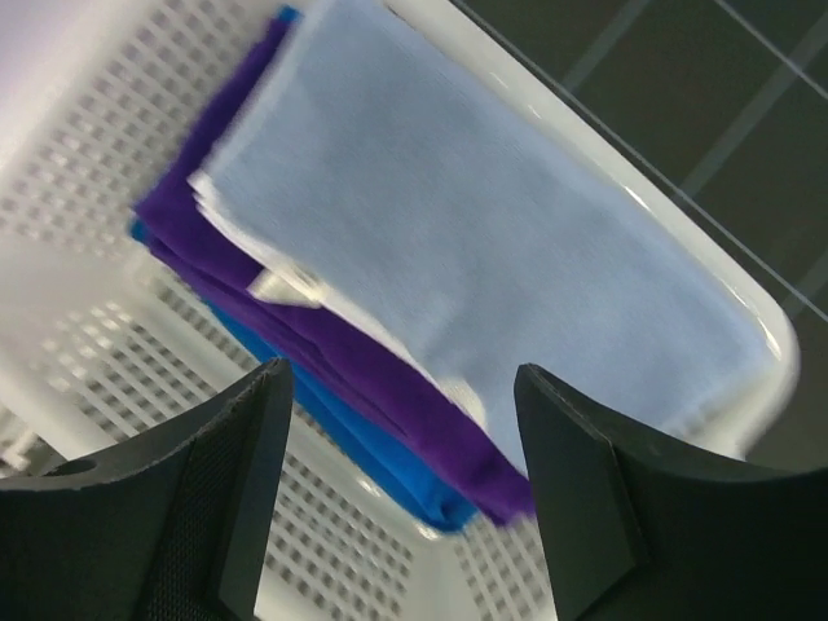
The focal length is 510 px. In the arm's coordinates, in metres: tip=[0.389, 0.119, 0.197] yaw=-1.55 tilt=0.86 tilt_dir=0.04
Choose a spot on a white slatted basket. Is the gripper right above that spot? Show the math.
White slatted basket: at (110, 348)
Going straight down, the gripper lands at: (409, 346)
Offset right in the image ≈ -0.170 m
Offset up in the image ≈ -0.003 m
Image right, in the arm's axes = (cos(yaw), sin(yaw)) = (cos(-1.55), sin(-1.55)) = (0.021, -1.000)
Image up, in the arm's axes = (-sin(yaw), cos(yaw)) = (1.000, 0.021)
Move = offset right × image right + offset up × image up = -0.170 × (0.021, -1.000) + (-0.003) × (1.000, 0.021) = (-0.007, 0.170) m
Goal = tip + move = (0.389, 0.119) + (-0.007, 0.170) = (0.382, 0.289) m
Length of the move = √((-0.007)² + 0.170²) = 0.170 m
Lined up (within 0.02 m)? 0.170 ≥ 0.02, so no
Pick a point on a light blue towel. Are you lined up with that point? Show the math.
Light blue towel: at (375, 164)
Going straight down, the gripper lands at: (409, 346)
Offset right in the image ≈ -0.016 m
Offset up in the image ≈ 0.087 m
Image right, in the arm's axes = (cos(yaw), sin(yaw)) = (cos(-1.55), sin(-1.55)) = (0.021, -1.000)
Image up, in the arm's axes = (-sin(yaw), cos(yaw)) = (1.000, 0.021)
Move = offset right × image right + offset up × image up = -0.016 × (0.021, -1.000) + 0.087 × (1.000, 0.021) = (0.087, 0.018) m
Goal = tip + move = (0.389, 0.119) + (0.087, 0.018) = (0.476, 0.137) m
Length of the move = √(0.087² + 0.018²) = 0.089 m
Lined up (within 0.02 m)? 0.089 ≥ 0.02, so no
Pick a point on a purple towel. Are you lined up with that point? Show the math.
Purple towel: at (360, 371)
Going straight down, the gripper lands at: (409, 346)
Offset right in the image ≈ -0.028 m
Offset up in the image ≈ -0.016 m
Image right, in the arm's axes = (cos(yaw), sin(yaw)) = (cos(-1.55), sin(-1.55)) = (0.021, -1.000)
Image up, in the arm's axes = (-sin(yaw), cos(yaw)) = (1.000, 0.021)
Move = offset right × image right + offset up × image up = -0.028 × (0.021, -1.000) + (-0.016) × (1.000, 0.021) = (-0.017, 0.028) m
Goal = tip + move = (0.389, 0.119) + (-0.017, 0.028) = (0.372, 0.147) m
Length of the move = √((-0.017)² + 0.028²) = 0.033 m
Lined up (within 0.02 m)? 0.033 ≥ 0.02, so no
